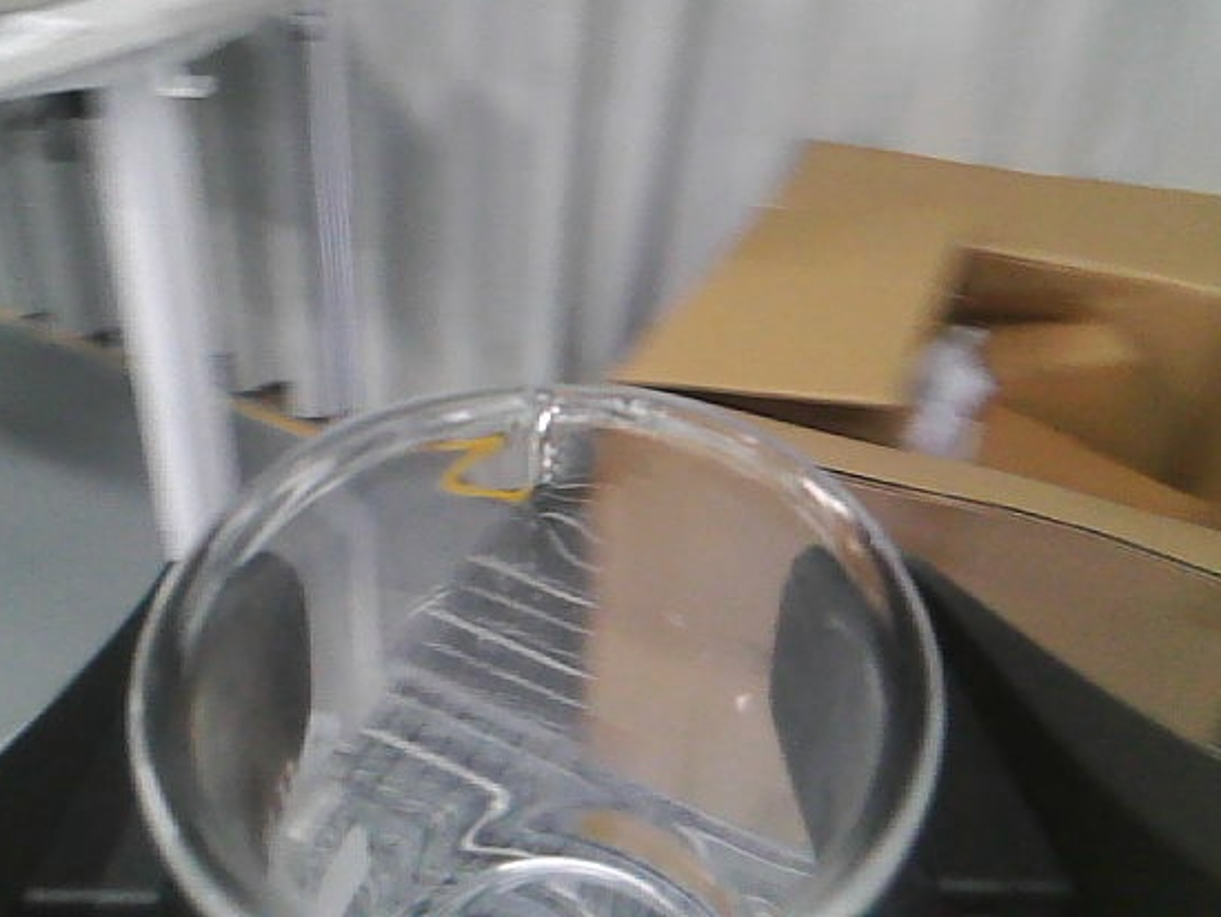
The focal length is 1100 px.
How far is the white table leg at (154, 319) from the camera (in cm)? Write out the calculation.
Actual span ≈ 9.0 cm
Opposite edges: (122, 325), (205, 312)
Span in the image = sqrt((205 - 122)^2 + (325 - 312)^2) = 84 px
Distance = focal length * actual span / span in the image = 1100 * 9.0 / 84 = 117.9 cm
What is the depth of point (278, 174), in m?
1.724
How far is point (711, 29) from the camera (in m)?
1.349
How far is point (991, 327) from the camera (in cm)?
109.8
